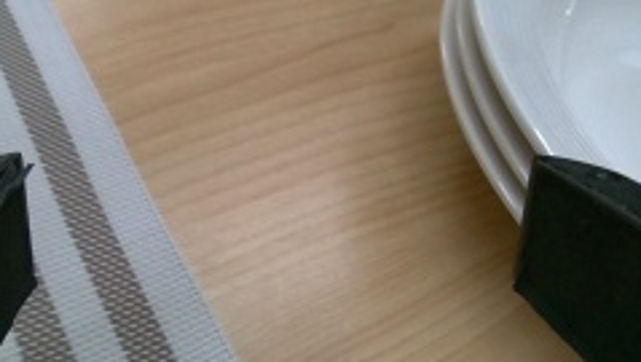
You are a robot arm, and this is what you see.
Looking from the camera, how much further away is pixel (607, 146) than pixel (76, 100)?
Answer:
About 0.048m.
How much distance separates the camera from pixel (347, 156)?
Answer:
About 0.203m.
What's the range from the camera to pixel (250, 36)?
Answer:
About 0.219m.
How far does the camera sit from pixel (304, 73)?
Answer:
About 0.218m.
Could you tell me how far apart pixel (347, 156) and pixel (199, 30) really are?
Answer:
About 0.072m.
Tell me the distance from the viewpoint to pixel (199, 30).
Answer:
About 0.212m.
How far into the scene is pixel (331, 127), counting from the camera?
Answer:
About 0.208m.
